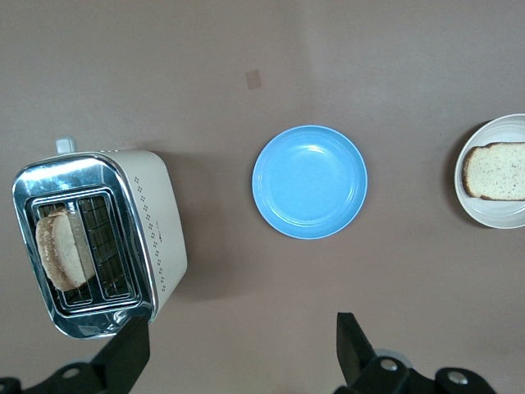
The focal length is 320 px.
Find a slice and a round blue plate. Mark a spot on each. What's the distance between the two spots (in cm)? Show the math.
Slice: pixel (493, 166), depth ≈ 54.9 cm
Round blue plate: pixel (308, 180), depth ≈ 56.5 cm
Gap in the image plane ≈ 32.2 cm
Depth gap = 56.5 - 54.9 = 1.6 cm
Distance = √(gap in the image plane² + depth gap²) = √(32.2² + 1.6²) = 32.2 cm
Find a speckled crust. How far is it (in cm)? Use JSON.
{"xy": [493, 144], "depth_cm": 54.9}
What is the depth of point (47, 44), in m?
0.539
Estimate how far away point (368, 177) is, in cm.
57.2
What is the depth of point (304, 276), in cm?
60.6
